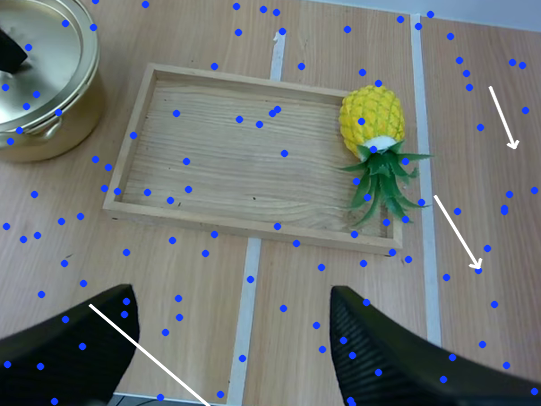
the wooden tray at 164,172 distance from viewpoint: 32.8 cm.
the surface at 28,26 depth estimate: 29.7 cm.
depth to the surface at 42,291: 29.2 cm.
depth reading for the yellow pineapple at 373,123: 29.6 cm.
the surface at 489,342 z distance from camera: 30.1 cm.
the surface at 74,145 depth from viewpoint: 33.5 cm.
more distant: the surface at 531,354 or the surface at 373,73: The surface at 373,73.
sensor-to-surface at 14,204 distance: 31.6 cm.
